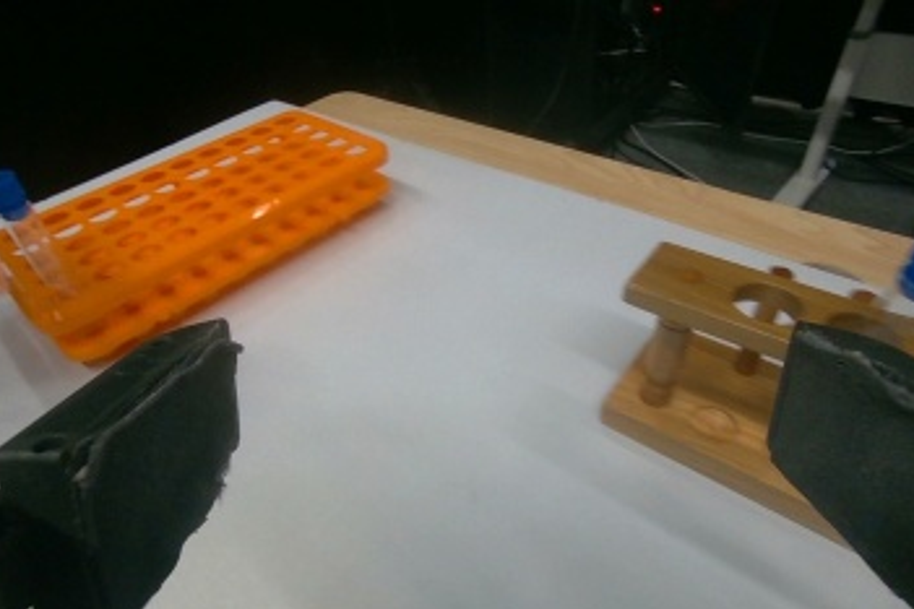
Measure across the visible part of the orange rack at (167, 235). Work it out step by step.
True span ≈ 23.9 cm
Opposite edges: (21, 308), (387, 151)
Span in pixels = √((387 - 21)² + (308 - 151)²) = 398 px
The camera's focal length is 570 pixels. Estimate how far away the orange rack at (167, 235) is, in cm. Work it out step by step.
Distance from the camera = focal length · true span / span in pixels = 570 · 23.9 / 398 = 34.2 cm
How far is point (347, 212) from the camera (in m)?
0.40
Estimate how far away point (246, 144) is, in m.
0.43
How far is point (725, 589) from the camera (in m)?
0.21
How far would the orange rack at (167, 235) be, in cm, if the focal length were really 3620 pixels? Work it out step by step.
Distance from the camera = focal length · true span / span in pixels = 3620 · 23.9 / 398 = 217.4 cm
